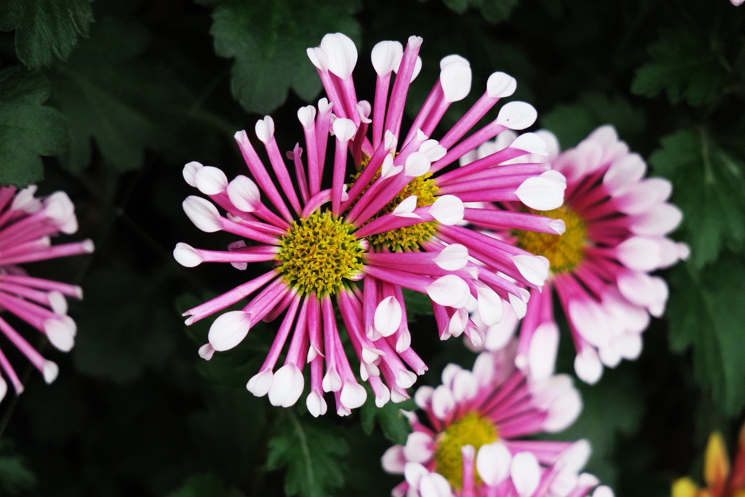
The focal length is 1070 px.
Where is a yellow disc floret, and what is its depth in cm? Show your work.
Pixel: (319, 254)
Edges: (281, 271), (356, 238)
Apparent size = sqrt((356 - 281)^2 + (271 - 238)^2) = 82 px
Physical size ≈ 1.9 cm
Depth = focal length * physical size / apparent size = 1070 * 1.9 / 82 = 24.8 cm
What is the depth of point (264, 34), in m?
0.300
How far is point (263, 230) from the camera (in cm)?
24.5
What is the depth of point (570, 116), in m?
0.353
